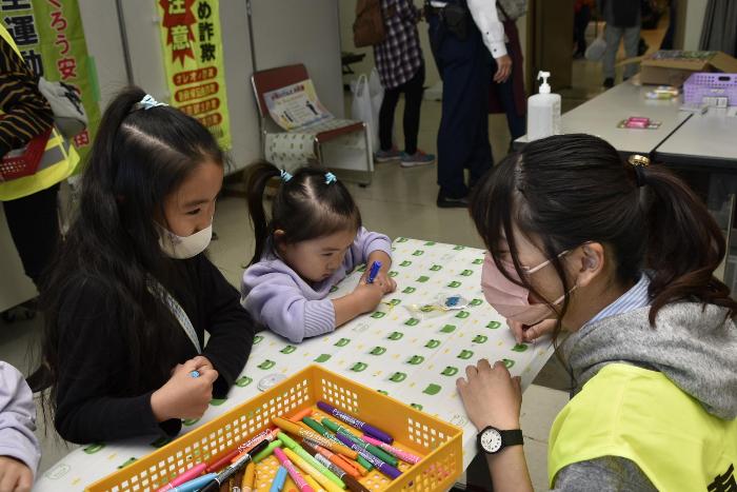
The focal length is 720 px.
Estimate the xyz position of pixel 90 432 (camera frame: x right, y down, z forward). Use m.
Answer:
(-0.42, 0.28, 1.10)

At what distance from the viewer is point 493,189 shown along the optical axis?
41.0 inches

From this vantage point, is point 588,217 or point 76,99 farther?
point 76,99

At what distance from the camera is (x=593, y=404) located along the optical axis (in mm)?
887

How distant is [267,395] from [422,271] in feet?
2.24

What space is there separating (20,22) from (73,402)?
2.51 meters

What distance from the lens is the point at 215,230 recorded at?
4.19 metres

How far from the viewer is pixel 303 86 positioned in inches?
188

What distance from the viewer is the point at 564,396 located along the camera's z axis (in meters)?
2.39

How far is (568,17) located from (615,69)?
28.5 inches

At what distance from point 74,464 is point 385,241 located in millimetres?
962

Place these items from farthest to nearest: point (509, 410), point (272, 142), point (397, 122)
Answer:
point (397, 122)
point (272, 142)
point (509, 410)

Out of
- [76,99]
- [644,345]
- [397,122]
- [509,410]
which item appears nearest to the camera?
[644,345]

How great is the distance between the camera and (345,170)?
16.5 feet

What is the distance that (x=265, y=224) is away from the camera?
5.70ft

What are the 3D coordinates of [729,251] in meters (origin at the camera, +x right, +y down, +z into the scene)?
(1.30, 0.02, 2.61)

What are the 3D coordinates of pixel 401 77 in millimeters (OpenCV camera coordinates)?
(225, -1142, 4887)

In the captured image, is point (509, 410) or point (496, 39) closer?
point (509, 410)

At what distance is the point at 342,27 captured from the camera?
7.87 metres

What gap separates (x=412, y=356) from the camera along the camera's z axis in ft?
4.33

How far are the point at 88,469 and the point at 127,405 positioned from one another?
104 millimetres

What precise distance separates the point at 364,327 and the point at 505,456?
1.55ft

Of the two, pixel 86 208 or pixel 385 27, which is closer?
pixel 86 208
